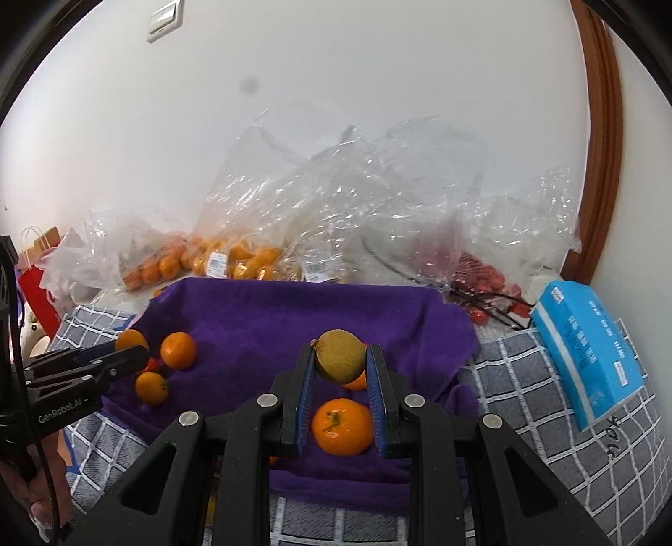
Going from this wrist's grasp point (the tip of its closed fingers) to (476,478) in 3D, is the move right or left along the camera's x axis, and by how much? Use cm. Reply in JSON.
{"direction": "right", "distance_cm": 3.8}

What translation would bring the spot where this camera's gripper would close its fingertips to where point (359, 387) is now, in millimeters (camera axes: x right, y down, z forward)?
(14, 46, 71)

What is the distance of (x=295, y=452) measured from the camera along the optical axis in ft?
0.210

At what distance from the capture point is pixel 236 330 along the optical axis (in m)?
0.274

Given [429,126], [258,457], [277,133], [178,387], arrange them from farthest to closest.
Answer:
[277,133], [178,387], [429,126], [258,457]

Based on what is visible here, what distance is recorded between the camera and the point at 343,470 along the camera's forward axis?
151mm

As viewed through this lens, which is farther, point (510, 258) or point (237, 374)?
point (510, 258)

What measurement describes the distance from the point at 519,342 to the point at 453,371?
107 mm

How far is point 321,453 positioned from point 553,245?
395mm

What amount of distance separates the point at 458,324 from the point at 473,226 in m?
0.181

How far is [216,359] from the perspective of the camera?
0.239 meters

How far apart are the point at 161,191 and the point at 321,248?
0.371 meters

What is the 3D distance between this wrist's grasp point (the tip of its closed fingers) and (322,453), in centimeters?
9.5

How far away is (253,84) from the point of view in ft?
0.946

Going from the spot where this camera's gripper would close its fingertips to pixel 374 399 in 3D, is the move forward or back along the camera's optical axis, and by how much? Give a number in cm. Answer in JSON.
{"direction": "back", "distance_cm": 4.1}

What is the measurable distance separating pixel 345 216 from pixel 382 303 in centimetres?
10.4

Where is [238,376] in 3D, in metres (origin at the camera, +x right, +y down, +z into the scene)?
(-0.097, 0.087, 0.223)

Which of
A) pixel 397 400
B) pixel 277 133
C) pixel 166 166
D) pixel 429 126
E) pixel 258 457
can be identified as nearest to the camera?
pixel 258 457

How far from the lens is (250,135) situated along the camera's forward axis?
0.851 ft

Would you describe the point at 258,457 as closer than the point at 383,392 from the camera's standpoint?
Yes

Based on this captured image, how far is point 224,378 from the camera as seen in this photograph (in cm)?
22.0

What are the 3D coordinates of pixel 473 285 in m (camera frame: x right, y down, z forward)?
(0.162, 0.000, 0.286)

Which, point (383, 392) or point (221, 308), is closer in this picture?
point (383, 392)

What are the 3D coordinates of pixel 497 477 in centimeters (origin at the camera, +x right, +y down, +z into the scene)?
(3.9, 4.8, 4.2)

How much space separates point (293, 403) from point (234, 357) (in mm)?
193

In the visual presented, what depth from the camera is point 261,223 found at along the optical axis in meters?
0.344

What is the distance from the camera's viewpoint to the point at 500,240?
12.34 inches
